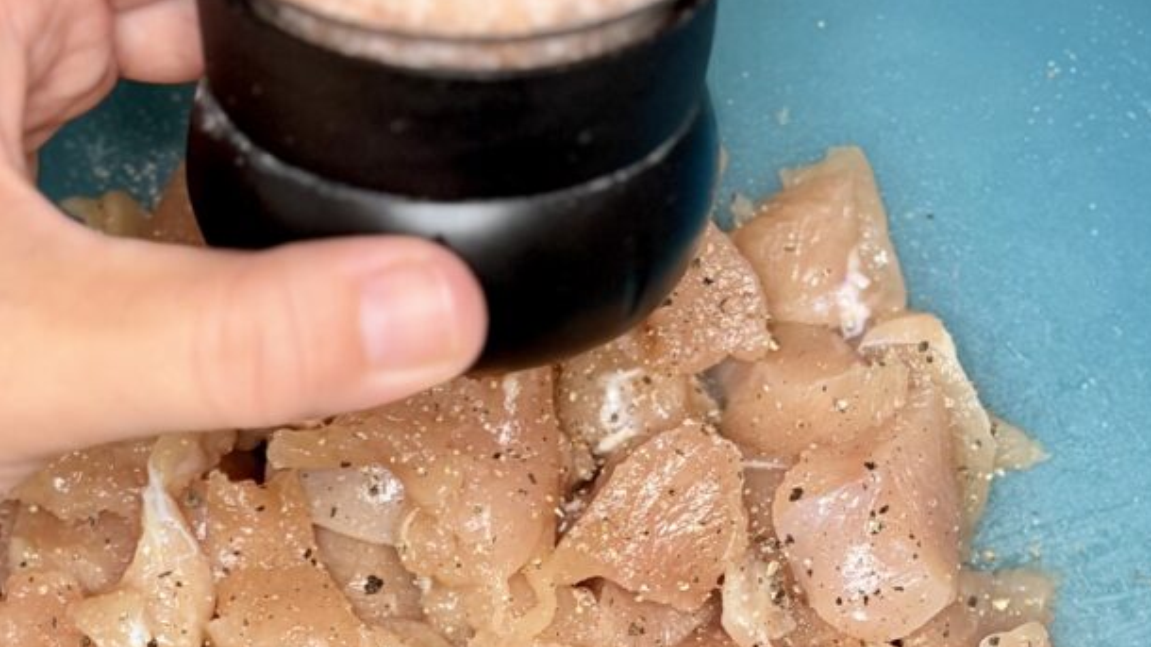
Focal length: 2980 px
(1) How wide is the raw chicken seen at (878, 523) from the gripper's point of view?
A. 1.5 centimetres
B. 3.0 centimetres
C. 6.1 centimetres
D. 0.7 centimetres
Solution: B
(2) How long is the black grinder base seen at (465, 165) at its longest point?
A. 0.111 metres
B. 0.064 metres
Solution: B
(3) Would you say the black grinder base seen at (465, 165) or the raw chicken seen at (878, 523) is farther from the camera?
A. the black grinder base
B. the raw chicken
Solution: B
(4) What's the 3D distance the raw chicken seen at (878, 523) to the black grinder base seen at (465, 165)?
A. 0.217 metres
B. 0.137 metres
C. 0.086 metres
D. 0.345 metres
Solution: B
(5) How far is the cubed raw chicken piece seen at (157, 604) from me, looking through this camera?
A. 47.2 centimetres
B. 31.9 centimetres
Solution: A
